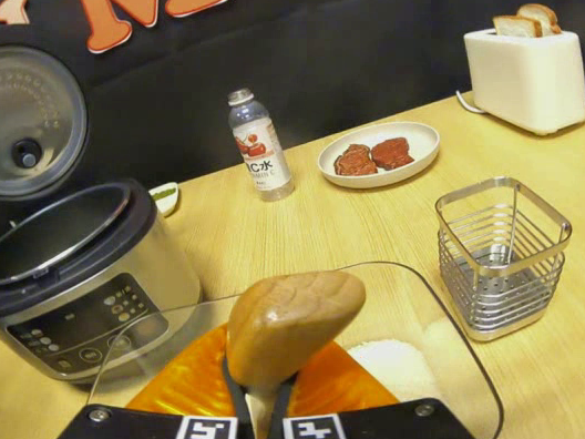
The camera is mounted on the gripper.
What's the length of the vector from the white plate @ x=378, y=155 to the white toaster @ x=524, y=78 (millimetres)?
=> 271 millimetres.
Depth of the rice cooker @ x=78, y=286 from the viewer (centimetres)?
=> 21.9 centimetres.
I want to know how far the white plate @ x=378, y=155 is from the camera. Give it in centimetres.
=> 54.4 centimetres.
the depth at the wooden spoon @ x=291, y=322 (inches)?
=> 3.5 inches.
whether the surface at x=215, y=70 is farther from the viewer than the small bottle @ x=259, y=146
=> Yep.
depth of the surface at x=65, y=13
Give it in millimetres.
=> 546 millimetres.
